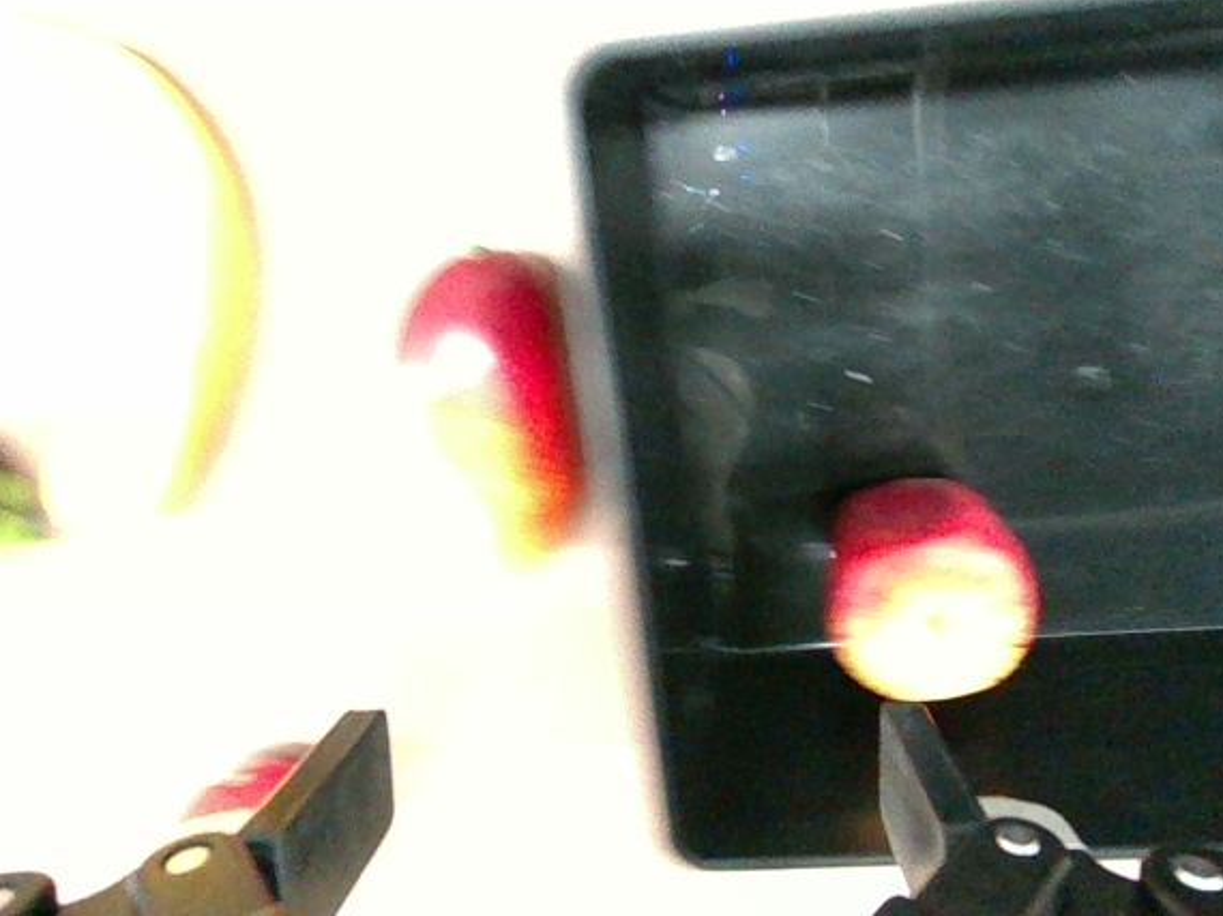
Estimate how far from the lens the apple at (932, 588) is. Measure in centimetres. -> ~26.2 centimetres.
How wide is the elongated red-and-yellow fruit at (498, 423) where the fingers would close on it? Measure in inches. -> ~1.8 inches.
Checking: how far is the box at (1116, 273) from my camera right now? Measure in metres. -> ~0.287 metres.
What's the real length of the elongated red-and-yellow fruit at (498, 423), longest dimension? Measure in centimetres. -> ~10.3 centimetres.
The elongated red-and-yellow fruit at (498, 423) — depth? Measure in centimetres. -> ~26.1 centimetres.
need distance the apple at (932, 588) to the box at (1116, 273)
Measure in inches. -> ~5.1 inches.
